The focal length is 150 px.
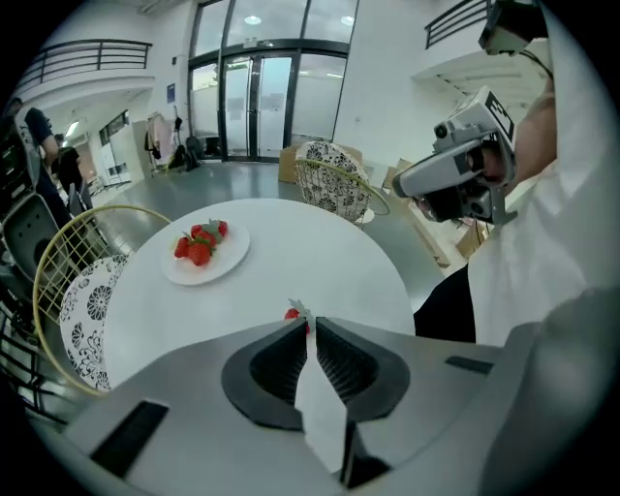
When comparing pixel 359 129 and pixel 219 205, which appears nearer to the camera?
pixel 219 205

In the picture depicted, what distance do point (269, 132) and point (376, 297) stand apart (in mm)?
3681

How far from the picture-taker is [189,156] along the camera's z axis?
236.5 cm

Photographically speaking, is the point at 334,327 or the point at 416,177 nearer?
the point at 334,327

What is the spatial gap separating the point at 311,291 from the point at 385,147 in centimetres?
336.2

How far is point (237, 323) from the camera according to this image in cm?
15.4

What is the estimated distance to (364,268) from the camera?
248 millimetres

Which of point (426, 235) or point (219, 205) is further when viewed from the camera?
point (426, 235)

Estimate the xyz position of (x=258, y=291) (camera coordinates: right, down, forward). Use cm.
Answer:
(-7.5, 6.2, 19.2)

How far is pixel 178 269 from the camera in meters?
0.186

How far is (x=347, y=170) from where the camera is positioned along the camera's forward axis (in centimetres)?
46.6

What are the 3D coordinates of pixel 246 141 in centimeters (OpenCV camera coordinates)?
(-148.6, -237.9, 273.8)

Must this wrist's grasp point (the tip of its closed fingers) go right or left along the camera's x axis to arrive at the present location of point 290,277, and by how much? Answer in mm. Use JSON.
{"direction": "left", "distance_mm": 41}

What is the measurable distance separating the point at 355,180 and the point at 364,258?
33.3 centimetres

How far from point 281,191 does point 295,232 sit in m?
2.016

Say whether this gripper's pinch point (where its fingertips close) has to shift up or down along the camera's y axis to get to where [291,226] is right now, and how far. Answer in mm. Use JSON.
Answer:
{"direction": "up", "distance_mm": 99}

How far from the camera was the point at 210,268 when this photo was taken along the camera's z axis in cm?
20.0

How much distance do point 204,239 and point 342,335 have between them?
251 millimetres

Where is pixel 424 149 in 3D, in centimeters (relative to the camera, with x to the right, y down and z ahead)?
(236.6, -204.3, 228.3)

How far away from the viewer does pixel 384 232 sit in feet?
5.596

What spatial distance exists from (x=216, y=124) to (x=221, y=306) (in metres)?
4.187

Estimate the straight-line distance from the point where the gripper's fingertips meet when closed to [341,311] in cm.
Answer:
8.7

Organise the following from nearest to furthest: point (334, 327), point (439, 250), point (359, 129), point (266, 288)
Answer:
point (334, 327) → point (266, 288) → point (439, 250) → point (359, 129)

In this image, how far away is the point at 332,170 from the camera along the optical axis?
0.490m

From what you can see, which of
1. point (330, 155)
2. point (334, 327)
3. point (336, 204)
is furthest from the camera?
point (336, 204)

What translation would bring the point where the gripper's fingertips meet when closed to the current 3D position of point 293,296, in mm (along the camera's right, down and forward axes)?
(-34, 16, 83)

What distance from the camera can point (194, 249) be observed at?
0.199m
